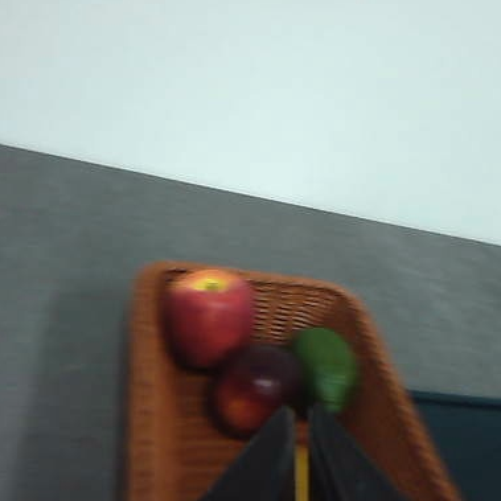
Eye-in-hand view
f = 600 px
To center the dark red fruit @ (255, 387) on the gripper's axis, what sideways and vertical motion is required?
Shift 3.2 centimetres to the left and 13.6 centimetres down.
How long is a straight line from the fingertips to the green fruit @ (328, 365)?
Estimated at 32.0 centimetres.
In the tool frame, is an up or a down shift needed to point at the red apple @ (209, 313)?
To aim directly at the red apple @ (209, 313), the end effector must shift, in its own frame, down.
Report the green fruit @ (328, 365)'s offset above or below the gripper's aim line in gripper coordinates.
In the tool frame, the vertical correction needed to align with the green fruit @ (328, 365) is 14.2 centimetres down.
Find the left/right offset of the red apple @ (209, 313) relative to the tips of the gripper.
6.8 centimetres to the left or so.
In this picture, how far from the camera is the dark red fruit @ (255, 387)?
Looks like 39.8 centimetres.
